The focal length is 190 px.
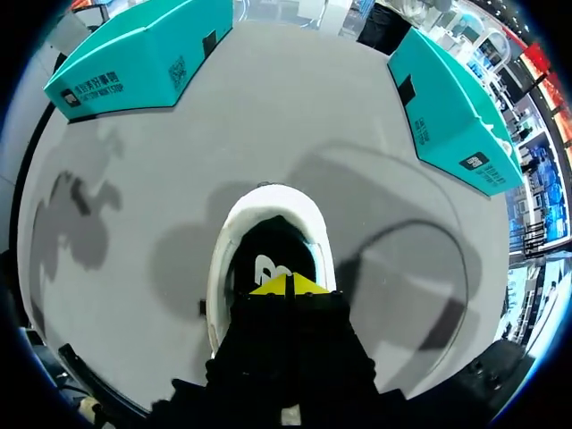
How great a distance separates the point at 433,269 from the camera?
0.222 meters

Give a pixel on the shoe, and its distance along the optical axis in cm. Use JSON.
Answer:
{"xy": [223, 259], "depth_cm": 10.6}

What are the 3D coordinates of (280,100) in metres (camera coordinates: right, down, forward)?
(-0.014, -0.151, 0.242)

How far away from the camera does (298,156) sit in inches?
8.82

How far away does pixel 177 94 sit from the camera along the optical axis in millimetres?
206

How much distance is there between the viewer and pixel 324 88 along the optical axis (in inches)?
10.40

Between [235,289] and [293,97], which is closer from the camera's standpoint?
[235,289]

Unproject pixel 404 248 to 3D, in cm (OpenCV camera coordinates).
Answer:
(15.6, 5.7, 22.1)

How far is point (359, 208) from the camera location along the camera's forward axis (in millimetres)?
221

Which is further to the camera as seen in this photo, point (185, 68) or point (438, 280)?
point (438, 280)

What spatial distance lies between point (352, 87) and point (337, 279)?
31.2 cm

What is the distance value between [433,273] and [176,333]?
364 mm

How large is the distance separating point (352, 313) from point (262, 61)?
0.408m

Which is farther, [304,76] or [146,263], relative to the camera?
[304,76]

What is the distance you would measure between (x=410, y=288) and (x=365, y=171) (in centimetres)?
17.8

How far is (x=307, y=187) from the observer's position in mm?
216

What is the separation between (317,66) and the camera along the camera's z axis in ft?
0.914

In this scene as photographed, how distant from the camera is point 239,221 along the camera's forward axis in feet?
0.362
